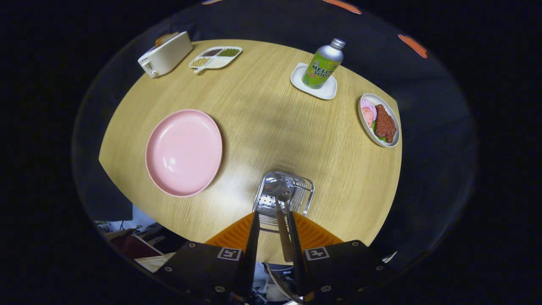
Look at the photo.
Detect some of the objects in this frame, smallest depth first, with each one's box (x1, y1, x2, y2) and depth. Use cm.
1. pink plate: [146, 109, 222, 197], 25.8 cm
2. metal wire rack: [252, 171, 315, 233], 25.9 cm
3. white divided dish: [188, 46, 242, 73], 28.7 cm
4. brown meat patty: [375, 105, 396, 143], 31.2 cm
5. white divided dish: [290, 63, 337, 100], 32.6 cm
6. white divided dish: [358, 93, 401, 147], 33.5 cm

